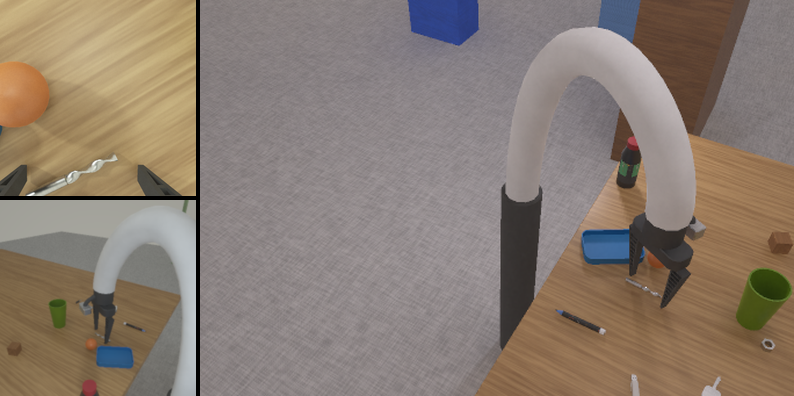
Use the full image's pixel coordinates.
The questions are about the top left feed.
(1) What's the camera depth reading for the surface at column 115, row 158?
Solution: 5.0 in.
(2) Does the ball at pixel column 13, row 94 lie farther from the camera than the surface at column 176, row 32?
Solution: No.
(3) Distance of the surface at column 75, row 67 from the lens?
Solution: 5.0 in.
(4) Camera-to-surface at column 174, row 142 range?
Solution: 5.4 in.
(5) What's the camera depth reading for the surface at column 139, row 97?
Solution: 5.3 in.
(6) Depth to the surface at column 141, row 116, please.
Solution: 5.3 in.
(7) From where this photo was taken, how far away is the surface at column 153, row 25?
Solution: 5.2 in.
